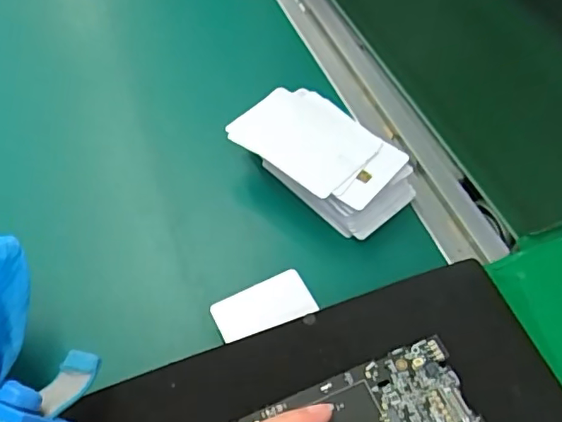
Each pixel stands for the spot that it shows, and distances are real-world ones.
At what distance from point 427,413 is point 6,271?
207 millimetres

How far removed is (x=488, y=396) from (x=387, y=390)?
0.153ft

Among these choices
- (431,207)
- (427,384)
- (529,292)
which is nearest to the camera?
(427,384)

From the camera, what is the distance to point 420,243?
35.4 cm

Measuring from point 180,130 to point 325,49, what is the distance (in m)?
0.24

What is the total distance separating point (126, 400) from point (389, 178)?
7.54 inches

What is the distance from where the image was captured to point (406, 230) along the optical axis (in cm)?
35.5

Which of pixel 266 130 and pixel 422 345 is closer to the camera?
pixel 422 345

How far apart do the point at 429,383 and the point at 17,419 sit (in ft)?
0.58

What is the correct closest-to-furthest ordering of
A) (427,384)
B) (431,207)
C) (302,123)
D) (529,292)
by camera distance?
(427,384) < (529,292) < (302,123) < (431,207)

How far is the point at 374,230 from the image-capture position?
13.72 inches

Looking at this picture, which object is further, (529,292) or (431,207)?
(431,207)

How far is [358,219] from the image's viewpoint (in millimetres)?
336

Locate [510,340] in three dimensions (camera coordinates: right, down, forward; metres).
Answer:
(0.113, 0.064, 0.277)

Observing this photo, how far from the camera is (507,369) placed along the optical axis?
267 mm

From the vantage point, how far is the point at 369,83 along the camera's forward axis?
0.45 metres

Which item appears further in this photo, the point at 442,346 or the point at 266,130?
the point at 266,130

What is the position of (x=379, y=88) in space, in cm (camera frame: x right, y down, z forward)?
(7.8, -9.6, 44.0)

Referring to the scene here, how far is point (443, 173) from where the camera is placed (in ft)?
1.26

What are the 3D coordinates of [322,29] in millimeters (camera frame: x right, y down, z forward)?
(36, -160, 495)

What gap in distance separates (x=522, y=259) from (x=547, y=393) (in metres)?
0.09

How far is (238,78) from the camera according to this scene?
0.59 metres

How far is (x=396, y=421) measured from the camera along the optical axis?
251 millimetres
